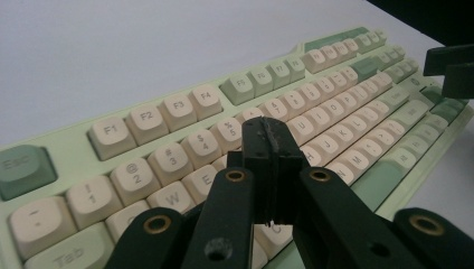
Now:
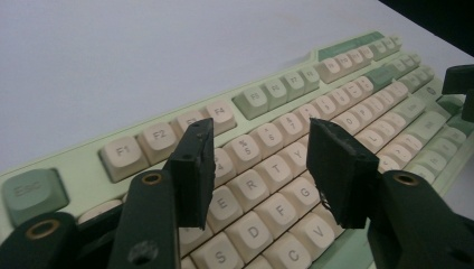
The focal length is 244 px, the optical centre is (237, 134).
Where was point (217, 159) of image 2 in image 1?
[202, 139]
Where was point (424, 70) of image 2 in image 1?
[408, 62]
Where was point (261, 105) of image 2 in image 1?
[246, 91]
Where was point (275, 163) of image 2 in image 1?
hidden
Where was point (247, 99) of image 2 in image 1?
[233, 85]
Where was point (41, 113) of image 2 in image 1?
[33, 102]
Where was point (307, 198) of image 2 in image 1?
hidden
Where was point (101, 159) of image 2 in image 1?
[89, 138]
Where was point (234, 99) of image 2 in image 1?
[221, 86]
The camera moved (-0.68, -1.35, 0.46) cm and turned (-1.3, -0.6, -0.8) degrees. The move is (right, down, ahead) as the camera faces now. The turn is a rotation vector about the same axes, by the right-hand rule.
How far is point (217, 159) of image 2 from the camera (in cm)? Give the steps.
In image 1: (202, 139)
Lens distortion: small
With the camera's turn undone = (202, 139) rotated by (1.3, 0.6, 0.8) degrees = (205, 133)
Parallax in y = 133 - 159 = -26 px
Pixels from centre = 133 - 134 = -1 px
Depth = (focal length × move down - pixels from centre × move ahead) / parallax = (244 × (-1.35) - (-1) × 0.46) / (-26) = (-329.4 - (-0.46)) / (-26) = -328.94 / (-26) = 12.7 cm
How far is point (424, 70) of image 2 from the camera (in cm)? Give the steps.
In image 1: (408, 62)
Lens distortion: small
With the camera's turn undone = (408, 62) rotated by (1.3, 0.6, 0.8) degrees = (414, 58)
Parallax in y = 58 - 70 = -12 px
Pixels from centre = 58 - 134 = -76 px
Depth = (focal length × move down - pixels from centre × move ahead) / parallax = (244 × (-1.35) - (-76) × 0.46) / (-12) = (-329.4 - (-34.96)) / (-12) = -294.44 / (-12) = 24.5 cm
